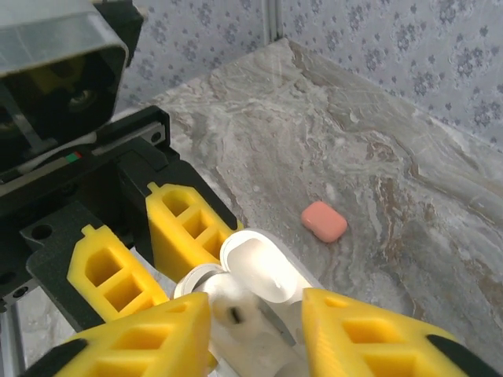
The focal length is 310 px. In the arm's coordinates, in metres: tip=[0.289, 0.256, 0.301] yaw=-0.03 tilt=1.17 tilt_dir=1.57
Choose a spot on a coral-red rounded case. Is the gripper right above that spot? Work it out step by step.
Coral-red rounded case: pixel (324, 220)
Spot straight below the gripper: (257, 308)
Gap right in the image ≈ 0.075 m
Gap up in the image ≈ 0.203 m
Image right, in the arm's axes = (cos(yaw), sin(yaw)) = (cos(-0.03), sin(-0.03)) = (1.000, -0.030)
Image up, in the arm's axes = (-sin(yaw), cos(yaw)) = (0.030, 1.000)
Move = gap right × image right + gap up × image up = 0.075 × (1.000, -0.030) + 0.203 × (0.030, 1.000) = (0.081, 0.201) m
New position = tip + move = (0.289, 0.256) + (0.081, 0.201) = (0.370, 0.457) m
Distance to move = √(0.081² + 0.201²) = 0.217 m
Lined up (within 0.02 m)? 0.217 ≥ 0.02, so no
